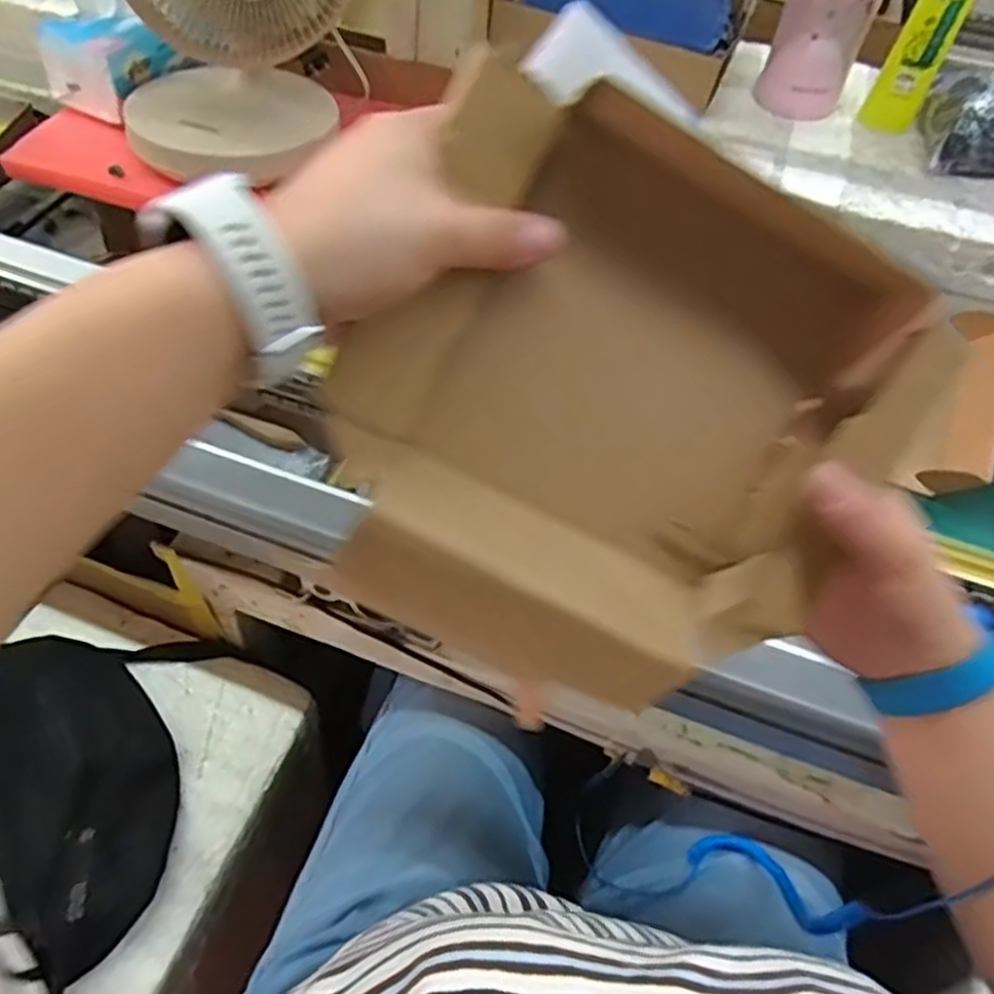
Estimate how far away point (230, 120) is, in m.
0.72
